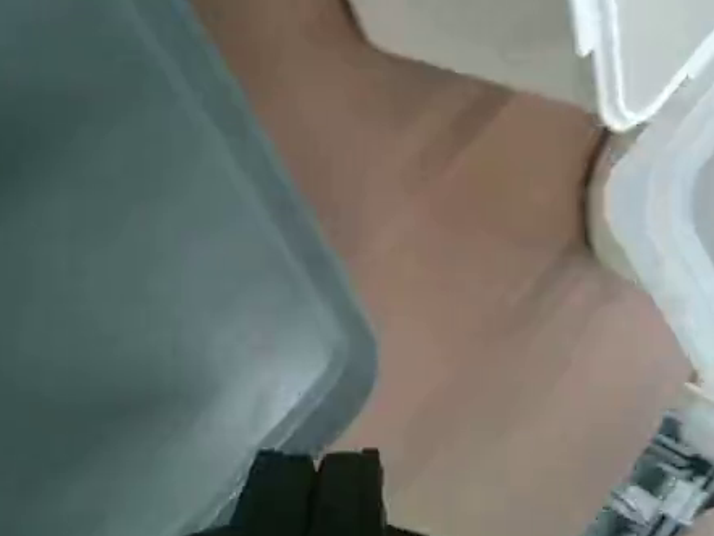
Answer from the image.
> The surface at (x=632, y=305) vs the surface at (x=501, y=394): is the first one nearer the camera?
no
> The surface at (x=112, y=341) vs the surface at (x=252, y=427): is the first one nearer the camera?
yes
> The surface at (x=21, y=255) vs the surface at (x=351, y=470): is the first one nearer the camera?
no
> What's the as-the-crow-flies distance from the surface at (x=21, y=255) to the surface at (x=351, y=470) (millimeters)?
The distance is about 113 millimeters.
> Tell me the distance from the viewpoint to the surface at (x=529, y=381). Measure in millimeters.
441 millimeters or so.
